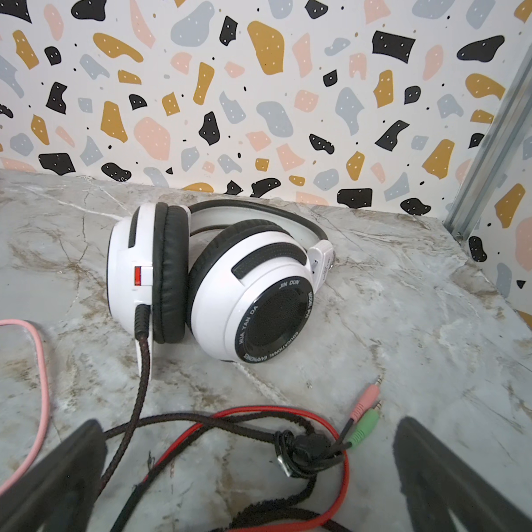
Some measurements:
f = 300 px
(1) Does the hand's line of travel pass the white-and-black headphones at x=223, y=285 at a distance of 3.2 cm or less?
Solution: yes
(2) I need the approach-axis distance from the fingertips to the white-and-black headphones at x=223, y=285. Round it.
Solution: 9 cm
